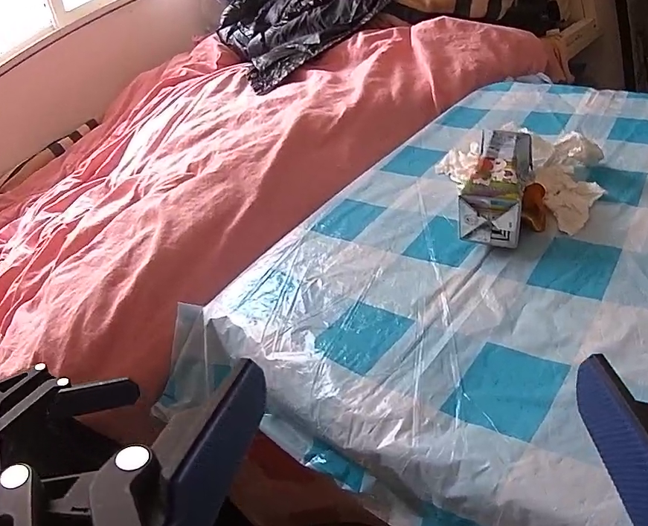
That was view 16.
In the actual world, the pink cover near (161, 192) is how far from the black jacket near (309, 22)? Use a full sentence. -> The segment joining the pink cover near (161, 192) and the black jacket near (309, 22) has a length of 58.5 cm.
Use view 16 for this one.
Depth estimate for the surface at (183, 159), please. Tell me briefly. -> The depth of the surface at (183, 159) is 64.1 cm.
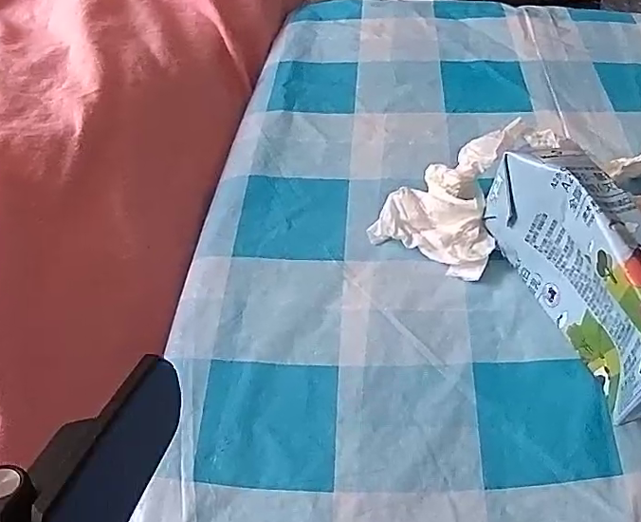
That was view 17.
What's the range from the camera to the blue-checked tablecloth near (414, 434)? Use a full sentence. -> The distance between the lens and the blue-checked tablecloth near (414, 434) is 22.4 cm.
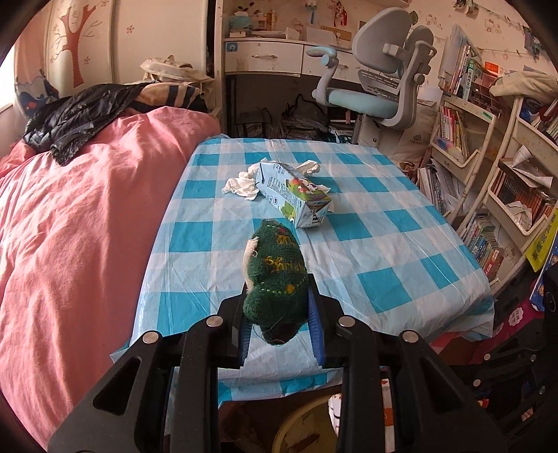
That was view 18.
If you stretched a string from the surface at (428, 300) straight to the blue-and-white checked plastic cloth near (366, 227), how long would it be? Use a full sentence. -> In the real scene, the surface at (428, 300) and the blue-and-white checked plastic cloth near (366, 227) are separated by 14.5 cm, point to point.
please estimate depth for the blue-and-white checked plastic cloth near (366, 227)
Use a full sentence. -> Measured from the camera, the blue-and-white checked plastic cloth near (366, 227) is 30.8 cm away.
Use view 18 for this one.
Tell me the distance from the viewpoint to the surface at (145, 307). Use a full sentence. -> Along the camera's viewing axis, the surface at (145, 307) is 18.4 cm out.
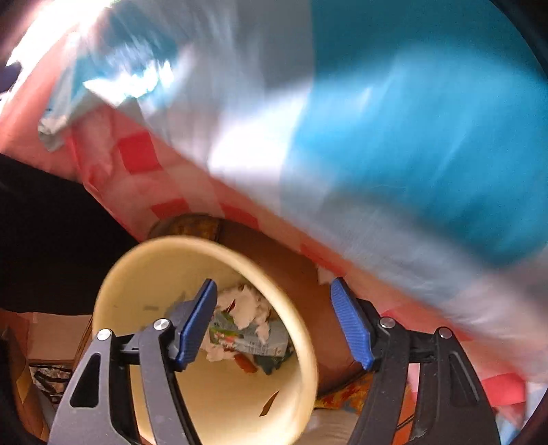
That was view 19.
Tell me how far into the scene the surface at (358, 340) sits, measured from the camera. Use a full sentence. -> The surface at (358, 340) lies at roughly 7.1 cm from the camera.
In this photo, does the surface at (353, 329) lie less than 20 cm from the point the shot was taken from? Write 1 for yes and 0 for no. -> 1
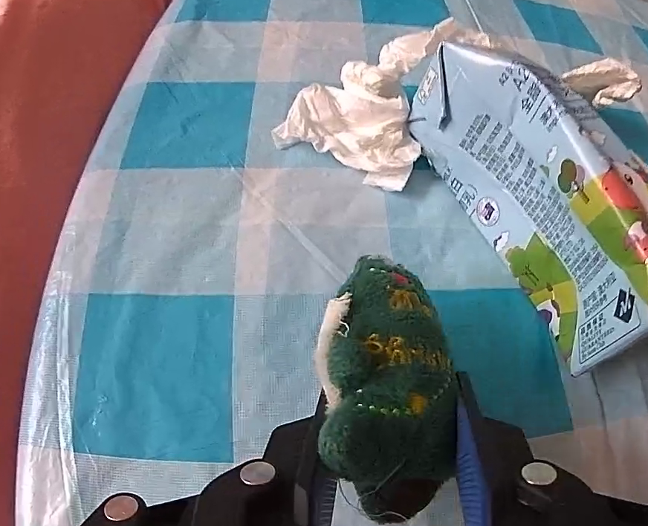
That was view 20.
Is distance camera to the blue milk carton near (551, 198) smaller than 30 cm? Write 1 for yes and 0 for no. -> 1
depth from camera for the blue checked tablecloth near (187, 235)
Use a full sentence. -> In this image, the depth of the blue checked tablecloth near (187, 235) is roughly 16.8 cm.
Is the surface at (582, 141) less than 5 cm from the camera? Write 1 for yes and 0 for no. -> 0
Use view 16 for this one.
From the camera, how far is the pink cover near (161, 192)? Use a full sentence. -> From the lens, the pink cover near (161, 192) is about 57.0 cm away.
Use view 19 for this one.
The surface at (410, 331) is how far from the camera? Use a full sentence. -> Relative to the camera, the surface at (410, 331) sits at a depth of 6.8 cm.
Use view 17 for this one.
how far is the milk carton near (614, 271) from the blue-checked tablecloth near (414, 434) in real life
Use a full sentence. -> Going straight from the blue-checked tablecloth near (414, 434) to the milk carton near (614, 271) covers 10.0 cm.
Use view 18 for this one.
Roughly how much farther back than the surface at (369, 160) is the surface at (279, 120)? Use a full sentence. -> The distance from the camera to the surface at (279, 120) exceeds that to the surface at (369, 160) by 97.4 cm.
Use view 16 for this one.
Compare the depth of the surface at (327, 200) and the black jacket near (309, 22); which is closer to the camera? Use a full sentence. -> Out of the surface at (327, 200) and the black jacket near (309, 22), closest to the camera is the surface at (327, 200).
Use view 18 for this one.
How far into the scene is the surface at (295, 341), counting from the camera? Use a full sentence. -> The range from the camera to the surface at (295, 341) is 17.5 cm.
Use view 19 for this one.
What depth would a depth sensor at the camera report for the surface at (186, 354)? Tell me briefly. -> The depth of the surface at (186, 354) is 6.4 cm.
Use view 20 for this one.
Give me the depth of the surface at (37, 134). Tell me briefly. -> The surface at (37, 134) sits 18.3 cm from the camera.
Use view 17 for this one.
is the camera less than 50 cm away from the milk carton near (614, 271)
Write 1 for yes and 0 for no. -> 1
